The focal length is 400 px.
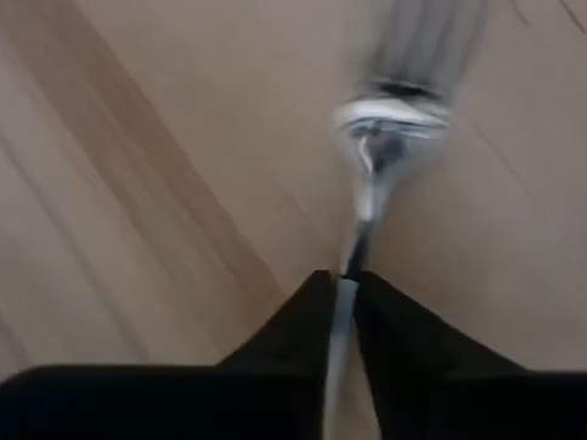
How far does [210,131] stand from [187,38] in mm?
22

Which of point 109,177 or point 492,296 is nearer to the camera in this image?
point 492,296

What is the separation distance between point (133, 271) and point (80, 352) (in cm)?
2.8

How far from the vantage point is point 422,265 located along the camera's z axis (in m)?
0.08

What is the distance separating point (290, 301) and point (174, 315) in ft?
0.12

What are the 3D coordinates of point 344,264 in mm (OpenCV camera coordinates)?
(11, 10, 89)

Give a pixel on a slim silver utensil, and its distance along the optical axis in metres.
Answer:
[376, 135], 0.084 metres

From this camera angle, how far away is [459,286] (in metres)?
0.08

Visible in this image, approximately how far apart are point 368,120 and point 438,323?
0.04 meters

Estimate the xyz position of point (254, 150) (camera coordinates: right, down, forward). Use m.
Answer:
(-0.009, -0.016, 0.091)

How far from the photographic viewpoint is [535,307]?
81 millimetres

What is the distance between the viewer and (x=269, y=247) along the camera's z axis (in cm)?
9.0

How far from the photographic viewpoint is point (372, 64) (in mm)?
83

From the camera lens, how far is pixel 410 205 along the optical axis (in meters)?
0.08

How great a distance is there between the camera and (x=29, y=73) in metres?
0.11

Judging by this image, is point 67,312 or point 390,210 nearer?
point 390,210

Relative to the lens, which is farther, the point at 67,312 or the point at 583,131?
the point at 67,312

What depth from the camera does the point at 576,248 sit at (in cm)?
8.2
